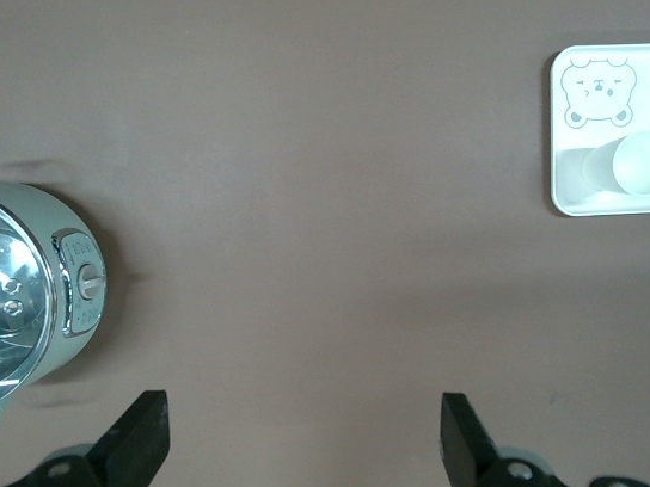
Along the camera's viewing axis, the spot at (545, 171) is 613 millimeters out.
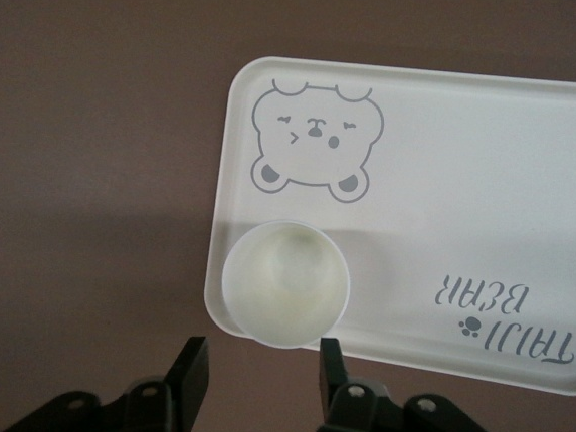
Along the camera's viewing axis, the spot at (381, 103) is 302 millimeters out.
